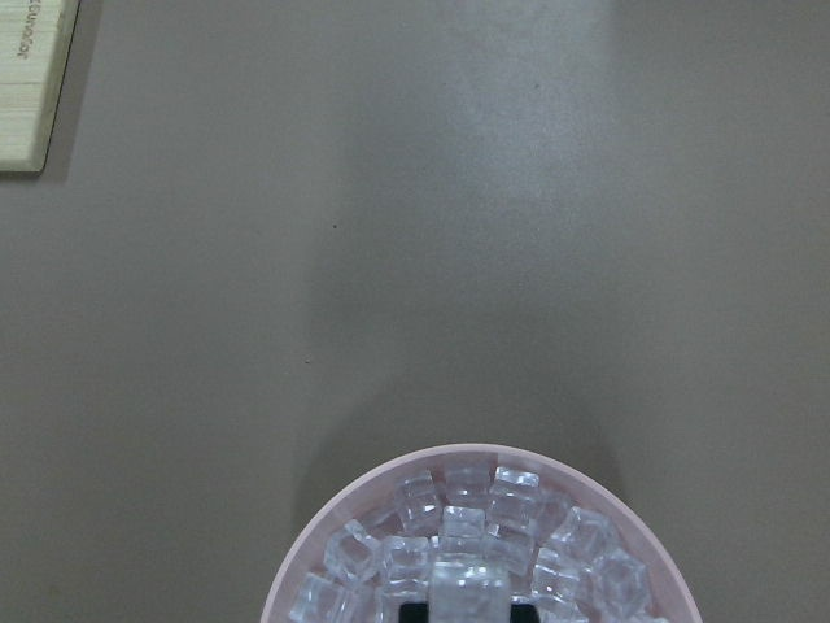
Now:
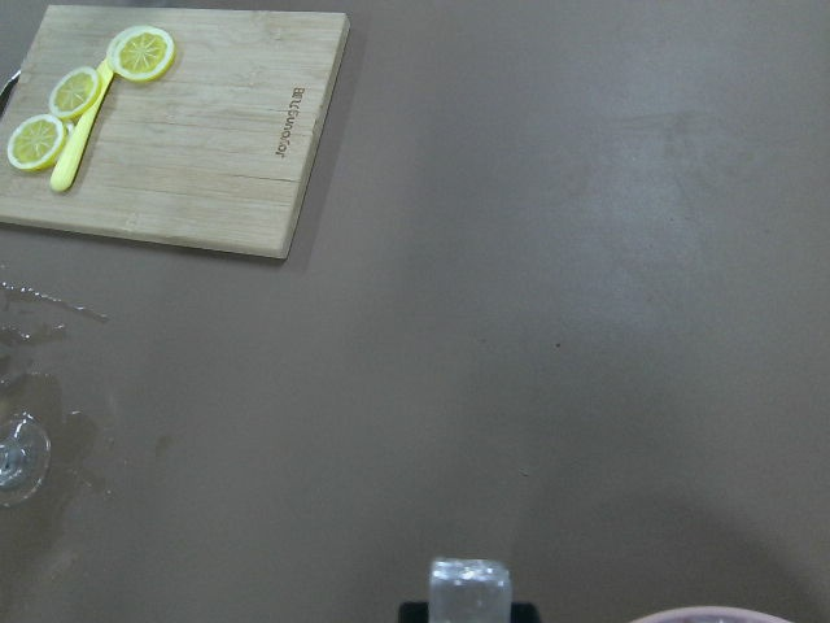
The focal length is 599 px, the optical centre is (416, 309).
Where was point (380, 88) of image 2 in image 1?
out of view
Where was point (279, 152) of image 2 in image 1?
[21, 53]
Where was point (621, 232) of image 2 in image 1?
[394, 103]
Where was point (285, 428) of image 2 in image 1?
[54, 352]
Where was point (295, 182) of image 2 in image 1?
[40, 84]
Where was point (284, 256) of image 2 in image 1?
[38, 167]
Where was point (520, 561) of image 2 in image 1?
[307, 449]
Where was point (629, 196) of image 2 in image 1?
[401, 64]
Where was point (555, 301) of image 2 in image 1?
[331, 182]
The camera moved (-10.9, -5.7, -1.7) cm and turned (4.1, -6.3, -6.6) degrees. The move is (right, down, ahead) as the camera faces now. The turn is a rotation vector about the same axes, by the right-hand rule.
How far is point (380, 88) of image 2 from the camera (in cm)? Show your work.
Same point in image 1: out of view, so can't triangulate
Depth: about 53.7 cm
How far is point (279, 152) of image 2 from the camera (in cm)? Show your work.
Same point in image 1: (21, 53)
Lens distortion: small
Corrected for the turn = (21, 53) rotated by (-4.1, 6.3, 6.6) degrees = (145, 80)
Parallax in x = 145 - 279 = -134 px
Pixels from centre = 145 - 416 = -271 px
Depth = (focal length * move right - pixels from centre * move ahead) / parallax = (599 * (-10.9) - (-271) * (-1.7)) / (-134) = (-6529.1 - 460.7) / (-134) = -6989.8 / (-134) = 52.2 cm
